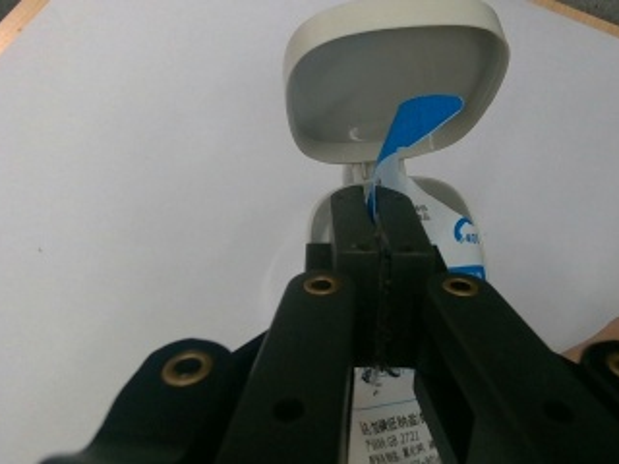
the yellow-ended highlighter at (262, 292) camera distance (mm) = Not in view
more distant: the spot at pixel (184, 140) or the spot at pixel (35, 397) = spot at pixel (184, 140)
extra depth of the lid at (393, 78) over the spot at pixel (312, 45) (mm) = 25
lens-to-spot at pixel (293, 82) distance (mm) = 132
